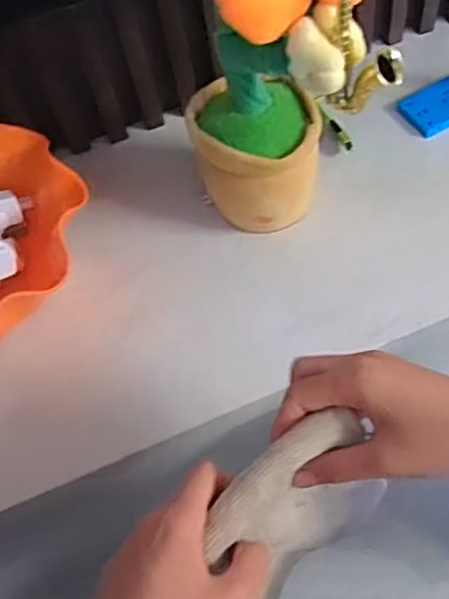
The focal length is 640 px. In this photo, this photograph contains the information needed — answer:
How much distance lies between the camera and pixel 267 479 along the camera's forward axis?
32.2cm

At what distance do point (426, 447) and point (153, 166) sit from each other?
42.3cm

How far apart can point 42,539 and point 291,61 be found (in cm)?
49.4

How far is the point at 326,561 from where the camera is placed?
2.416 ft

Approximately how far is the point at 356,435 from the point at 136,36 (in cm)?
43.0

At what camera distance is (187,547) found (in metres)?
0.31

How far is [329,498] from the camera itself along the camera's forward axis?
1.231 ft

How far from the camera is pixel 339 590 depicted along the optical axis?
28.58 inches

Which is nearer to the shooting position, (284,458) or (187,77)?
(284,458)

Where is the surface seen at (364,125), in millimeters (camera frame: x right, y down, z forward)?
(140, -173, 626)

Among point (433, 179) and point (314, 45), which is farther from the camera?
point (433, 179)

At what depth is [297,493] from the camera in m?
0.35

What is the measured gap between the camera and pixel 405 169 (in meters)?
0.60

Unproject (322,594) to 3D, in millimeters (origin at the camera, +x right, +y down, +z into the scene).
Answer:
(112, 331, 725)

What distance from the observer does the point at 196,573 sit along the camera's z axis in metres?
0.30

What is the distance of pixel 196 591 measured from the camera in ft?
0.96

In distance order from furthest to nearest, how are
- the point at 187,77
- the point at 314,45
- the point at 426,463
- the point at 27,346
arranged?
the point at 187,77, the point at 27,346, the point at 314,45, the point at 426,463

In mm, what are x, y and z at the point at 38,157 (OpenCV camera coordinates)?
(-153, -118, 548)

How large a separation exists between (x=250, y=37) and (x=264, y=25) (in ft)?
0.04

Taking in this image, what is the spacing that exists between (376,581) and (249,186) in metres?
0.48

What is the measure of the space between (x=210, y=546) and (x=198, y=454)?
34.6 centimetres

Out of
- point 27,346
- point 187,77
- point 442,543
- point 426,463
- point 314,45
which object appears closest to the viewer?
point 426,463

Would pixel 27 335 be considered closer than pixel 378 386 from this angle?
No
